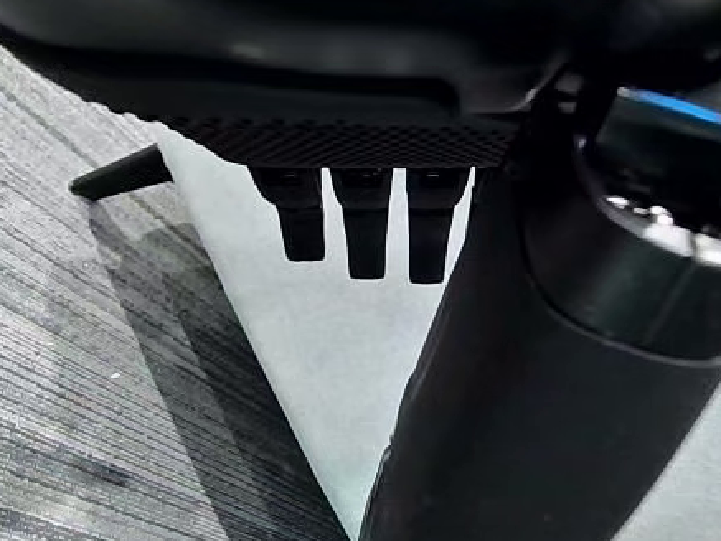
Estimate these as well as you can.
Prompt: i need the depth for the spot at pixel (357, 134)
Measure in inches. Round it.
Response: 3

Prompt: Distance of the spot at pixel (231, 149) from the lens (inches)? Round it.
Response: 3

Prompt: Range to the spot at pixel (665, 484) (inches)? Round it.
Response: 11

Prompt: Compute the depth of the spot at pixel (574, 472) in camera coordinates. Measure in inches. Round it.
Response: 2

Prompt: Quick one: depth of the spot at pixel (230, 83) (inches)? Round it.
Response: 2

